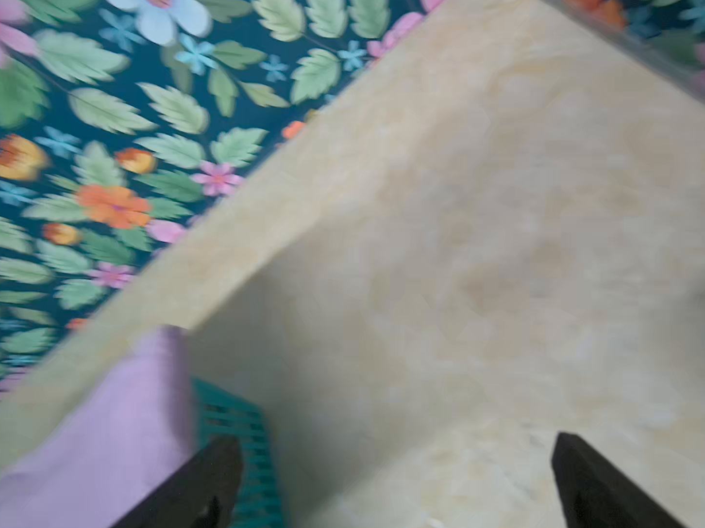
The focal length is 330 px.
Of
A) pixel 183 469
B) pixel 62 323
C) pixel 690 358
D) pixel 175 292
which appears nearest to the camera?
pixel 183 469

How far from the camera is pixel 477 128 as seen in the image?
0.305 metres

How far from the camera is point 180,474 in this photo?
7.8 centimetres

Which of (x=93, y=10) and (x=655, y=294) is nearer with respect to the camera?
(x=655, y=294)

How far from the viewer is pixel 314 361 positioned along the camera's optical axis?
31.5 centimetres

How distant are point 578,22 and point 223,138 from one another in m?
0.424

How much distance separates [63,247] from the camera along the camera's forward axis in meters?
0.512

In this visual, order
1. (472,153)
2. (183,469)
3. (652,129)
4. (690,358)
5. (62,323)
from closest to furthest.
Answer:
(183,469) → (690,358) → (652,129) → (472,153) → (62,323)

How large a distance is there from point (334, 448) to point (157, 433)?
14.2cm

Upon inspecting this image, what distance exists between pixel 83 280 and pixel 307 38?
0.494 m

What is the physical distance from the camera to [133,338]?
19.64 inches

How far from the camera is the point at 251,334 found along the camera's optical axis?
14.65 inches

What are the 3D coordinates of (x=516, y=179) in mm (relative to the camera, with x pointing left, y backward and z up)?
(-140, -266, 67)

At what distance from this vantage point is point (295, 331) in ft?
1.115

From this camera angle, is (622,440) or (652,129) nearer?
(622,440)

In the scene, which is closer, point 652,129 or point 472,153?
point 652,129

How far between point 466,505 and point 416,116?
13.15 inches

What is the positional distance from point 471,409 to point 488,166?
19.3 cm

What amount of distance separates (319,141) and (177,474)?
0.398 metres

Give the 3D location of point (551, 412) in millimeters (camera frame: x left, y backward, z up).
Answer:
(-131, -201, -91)

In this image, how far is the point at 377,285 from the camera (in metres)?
0.305

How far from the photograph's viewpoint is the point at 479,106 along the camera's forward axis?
1.024 ft

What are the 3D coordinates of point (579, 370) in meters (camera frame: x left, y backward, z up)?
(-0.149, -0.200, -0.065)
